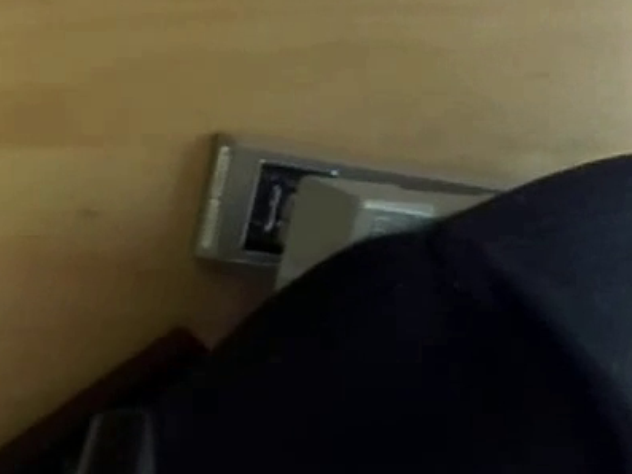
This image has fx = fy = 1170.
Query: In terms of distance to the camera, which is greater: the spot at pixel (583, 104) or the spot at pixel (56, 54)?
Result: The spot at pixel (583, 104)
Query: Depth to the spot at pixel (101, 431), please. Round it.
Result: 0.15 m
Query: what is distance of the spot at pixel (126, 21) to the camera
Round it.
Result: 0.33 m
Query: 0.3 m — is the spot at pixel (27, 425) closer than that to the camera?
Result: No
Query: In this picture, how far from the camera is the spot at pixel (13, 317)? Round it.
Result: 0.35 m
